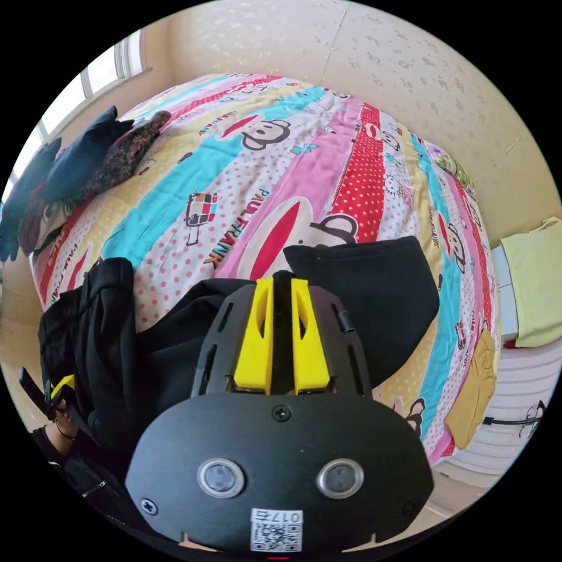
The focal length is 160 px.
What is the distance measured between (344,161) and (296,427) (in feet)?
1.657

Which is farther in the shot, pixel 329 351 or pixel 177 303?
pixel 177 303

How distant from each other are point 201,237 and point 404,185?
56.7cm

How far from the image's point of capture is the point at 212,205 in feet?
0.869

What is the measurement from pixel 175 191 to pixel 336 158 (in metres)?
0.396

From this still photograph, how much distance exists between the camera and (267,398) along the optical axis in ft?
0.158

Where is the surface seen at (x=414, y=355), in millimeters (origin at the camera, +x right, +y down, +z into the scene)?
(272, 141, 249)

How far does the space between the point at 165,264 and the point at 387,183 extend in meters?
0.550

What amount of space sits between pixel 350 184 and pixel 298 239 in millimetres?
209

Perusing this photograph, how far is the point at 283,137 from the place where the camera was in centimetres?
33.4

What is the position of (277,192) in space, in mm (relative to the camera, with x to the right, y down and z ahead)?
(-7, -181, 289)

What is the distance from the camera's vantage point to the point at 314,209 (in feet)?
0.945

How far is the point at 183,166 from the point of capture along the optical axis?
0.272 meters

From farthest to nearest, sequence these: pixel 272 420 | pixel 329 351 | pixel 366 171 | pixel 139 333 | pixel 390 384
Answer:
1. pixel 366 171
2. pixel 390 384
3. pixel 139 333
4. pixel 329 351
5. pixel 272 420

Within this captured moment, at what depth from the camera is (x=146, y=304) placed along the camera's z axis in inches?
7.99

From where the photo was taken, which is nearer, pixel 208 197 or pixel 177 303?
pixel 177 303

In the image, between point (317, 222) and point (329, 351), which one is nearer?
point (329, 351)

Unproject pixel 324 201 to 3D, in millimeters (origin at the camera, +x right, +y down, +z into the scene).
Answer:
(87, -170, 297)

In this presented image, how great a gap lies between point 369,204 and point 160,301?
442 millimetres

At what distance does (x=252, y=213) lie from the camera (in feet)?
0.894

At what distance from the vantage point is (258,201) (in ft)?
0.922

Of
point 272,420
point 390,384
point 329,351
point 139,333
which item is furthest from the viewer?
point 390,384

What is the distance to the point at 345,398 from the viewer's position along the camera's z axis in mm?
47
